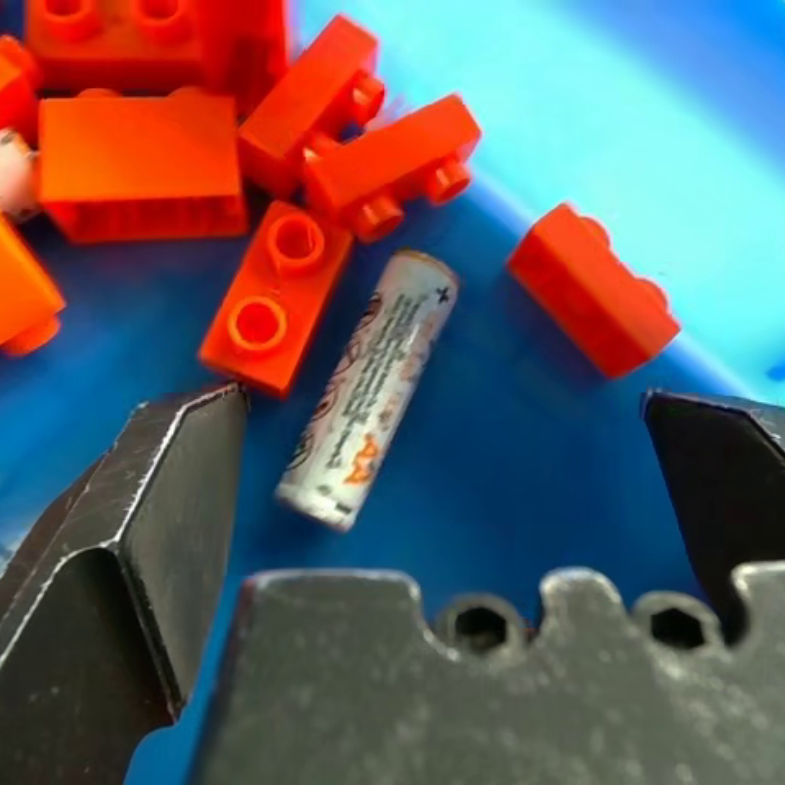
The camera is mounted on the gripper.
Input: open gripper how much for the battery @ (368, 390) (cm)? Digits only.
Output: 1.4
Input: Give me the range from the camera to the battery @ (368, 390). (in cm) Digits only.
Output: 11.0
Input: How long is the battery @ (368, 390) at its longest point (cm)? Digits only.
Output: 5.1
